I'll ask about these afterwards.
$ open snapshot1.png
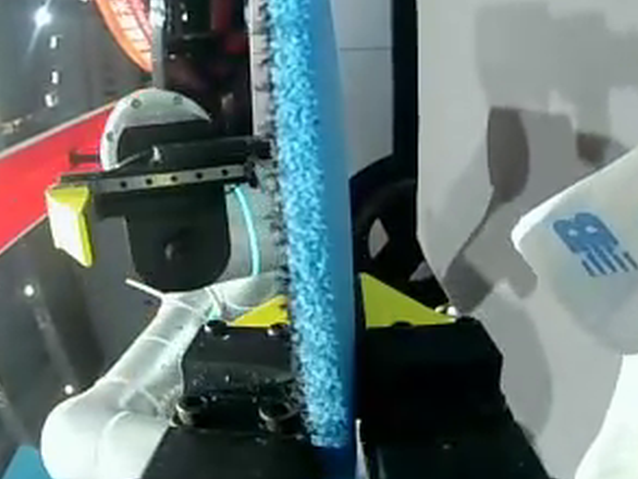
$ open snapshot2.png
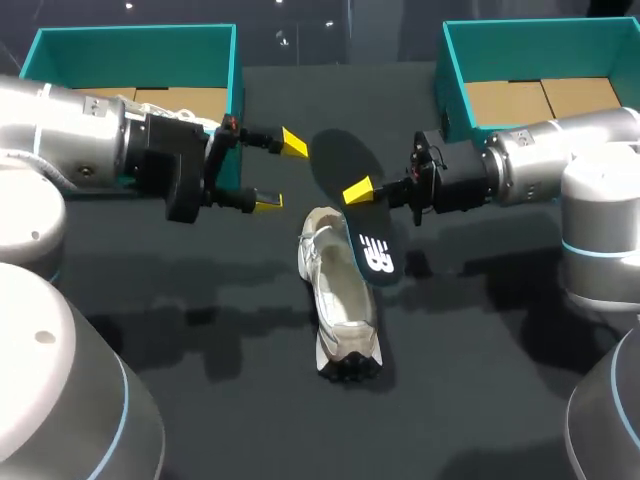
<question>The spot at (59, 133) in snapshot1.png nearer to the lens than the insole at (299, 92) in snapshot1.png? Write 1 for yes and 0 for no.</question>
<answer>0</answer>
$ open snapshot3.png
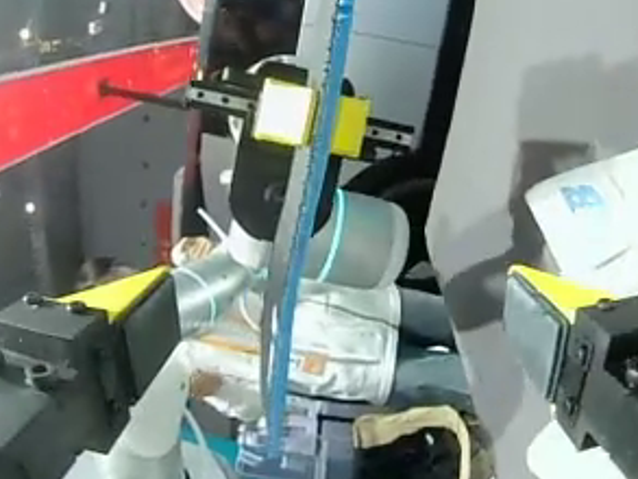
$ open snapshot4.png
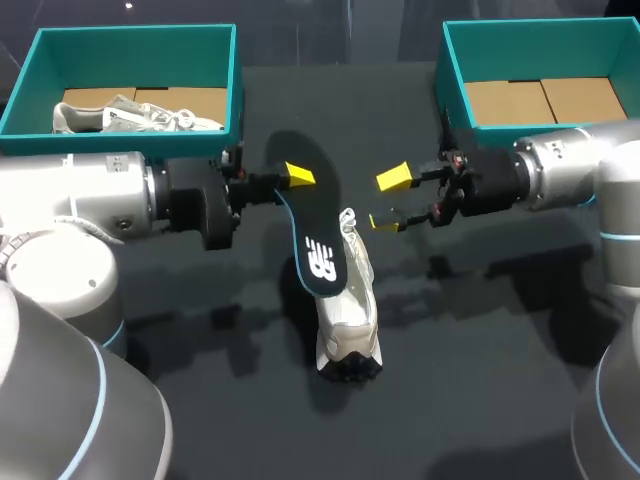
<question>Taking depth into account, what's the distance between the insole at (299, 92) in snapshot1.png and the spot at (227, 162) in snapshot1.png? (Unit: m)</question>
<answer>0.21 meters.</answer>
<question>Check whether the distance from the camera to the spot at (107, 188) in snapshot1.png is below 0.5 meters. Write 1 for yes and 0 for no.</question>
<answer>1</answer>
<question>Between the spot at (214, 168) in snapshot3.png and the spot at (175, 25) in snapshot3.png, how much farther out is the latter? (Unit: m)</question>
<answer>1.76 meters.</answer>
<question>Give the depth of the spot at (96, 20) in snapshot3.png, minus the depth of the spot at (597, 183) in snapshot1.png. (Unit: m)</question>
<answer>4.43 meters.</answer>
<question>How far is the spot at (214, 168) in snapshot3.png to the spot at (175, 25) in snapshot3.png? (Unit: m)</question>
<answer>2.79 meters.</answer>
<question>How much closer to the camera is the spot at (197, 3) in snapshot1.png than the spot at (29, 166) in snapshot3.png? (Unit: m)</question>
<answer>2.30 meters.</answer>
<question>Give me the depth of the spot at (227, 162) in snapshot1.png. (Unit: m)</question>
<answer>0.27 meters.</answer>
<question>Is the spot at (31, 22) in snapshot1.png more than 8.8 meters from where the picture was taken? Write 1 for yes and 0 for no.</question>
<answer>0</answer>
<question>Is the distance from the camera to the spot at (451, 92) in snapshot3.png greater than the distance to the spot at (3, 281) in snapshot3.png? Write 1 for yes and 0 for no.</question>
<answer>0</answer>
